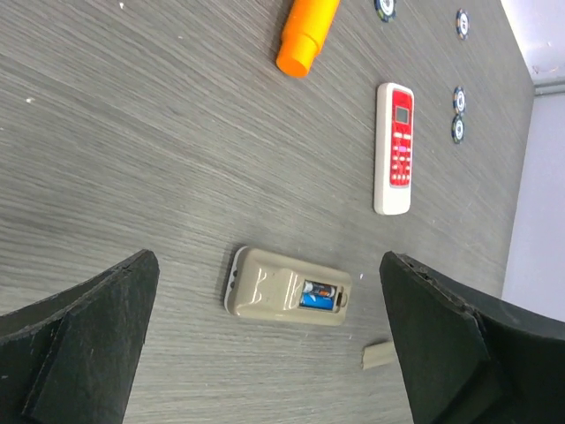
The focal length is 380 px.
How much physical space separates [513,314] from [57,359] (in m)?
0.098

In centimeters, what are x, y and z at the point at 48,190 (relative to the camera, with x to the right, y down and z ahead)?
(-11.6, -1.1, 18.8)

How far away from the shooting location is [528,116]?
80.1cm

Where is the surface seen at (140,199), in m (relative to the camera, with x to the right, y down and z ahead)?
(-0.082, -0.007, 0.222)

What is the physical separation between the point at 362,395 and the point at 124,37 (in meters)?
0.395

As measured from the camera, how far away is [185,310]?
0.814 feet

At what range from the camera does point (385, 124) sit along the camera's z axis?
14.92 inches

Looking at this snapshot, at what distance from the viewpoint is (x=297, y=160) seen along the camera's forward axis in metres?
0.313

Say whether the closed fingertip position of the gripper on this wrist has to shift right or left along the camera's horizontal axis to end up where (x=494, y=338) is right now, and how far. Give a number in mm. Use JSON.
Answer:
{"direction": "right", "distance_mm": 45}

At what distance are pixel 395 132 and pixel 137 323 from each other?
33.0cm

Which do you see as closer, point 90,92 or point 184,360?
point 90,92

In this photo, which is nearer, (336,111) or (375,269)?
(336,111)

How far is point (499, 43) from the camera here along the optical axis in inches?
25.16

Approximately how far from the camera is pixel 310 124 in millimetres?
320

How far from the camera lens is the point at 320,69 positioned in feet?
1.066

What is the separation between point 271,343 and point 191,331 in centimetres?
7.8

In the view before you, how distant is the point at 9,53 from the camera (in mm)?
173

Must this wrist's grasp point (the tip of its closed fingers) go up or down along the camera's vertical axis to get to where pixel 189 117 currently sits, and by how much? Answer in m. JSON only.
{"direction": "up", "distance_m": 0.079}

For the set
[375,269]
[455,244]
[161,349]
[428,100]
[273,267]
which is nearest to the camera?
[161,349]

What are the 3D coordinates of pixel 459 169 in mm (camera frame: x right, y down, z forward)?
(258, -62, 552)

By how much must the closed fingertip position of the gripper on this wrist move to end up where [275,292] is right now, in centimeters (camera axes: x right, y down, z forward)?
(-0.1, 3.9, 12.5)

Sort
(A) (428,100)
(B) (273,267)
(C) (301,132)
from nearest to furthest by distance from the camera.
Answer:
(B) (273,267) → (C) (301,132) → (A) (428,100)

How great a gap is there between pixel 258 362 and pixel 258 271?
83 millimetres

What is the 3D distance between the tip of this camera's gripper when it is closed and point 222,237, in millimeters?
122

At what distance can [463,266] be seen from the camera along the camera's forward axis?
590 mm

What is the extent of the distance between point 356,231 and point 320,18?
0.642ft

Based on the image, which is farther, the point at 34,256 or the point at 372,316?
the point at 372,316
